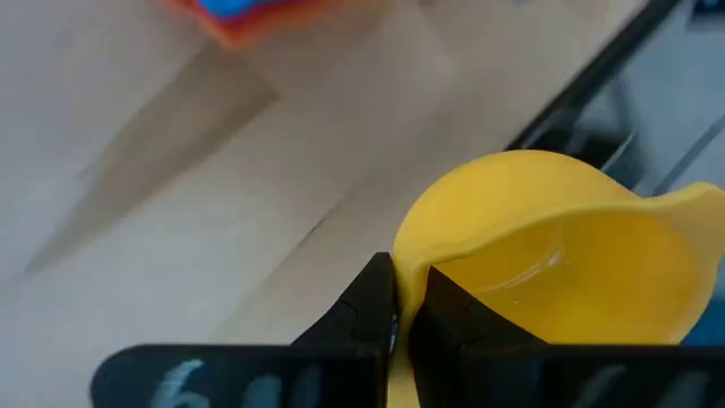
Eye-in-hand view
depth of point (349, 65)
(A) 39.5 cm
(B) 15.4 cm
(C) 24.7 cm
B
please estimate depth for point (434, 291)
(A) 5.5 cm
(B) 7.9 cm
B
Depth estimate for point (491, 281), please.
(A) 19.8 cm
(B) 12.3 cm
B
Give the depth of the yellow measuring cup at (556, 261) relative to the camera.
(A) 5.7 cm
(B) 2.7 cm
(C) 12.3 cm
C
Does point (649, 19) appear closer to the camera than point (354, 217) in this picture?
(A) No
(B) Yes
A
